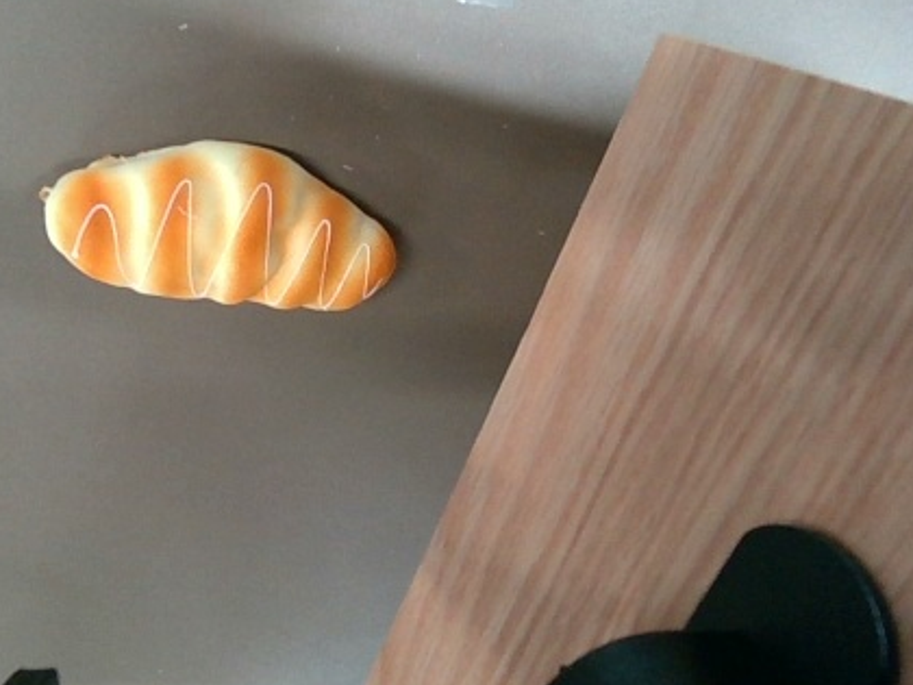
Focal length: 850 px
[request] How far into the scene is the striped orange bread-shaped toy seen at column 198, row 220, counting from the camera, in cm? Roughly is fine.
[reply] 30 cm from the camera.
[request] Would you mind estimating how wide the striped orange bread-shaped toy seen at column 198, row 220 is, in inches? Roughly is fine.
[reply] I'd say 2 in.
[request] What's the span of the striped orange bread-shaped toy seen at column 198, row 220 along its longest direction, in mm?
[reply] That's around 129 mm.
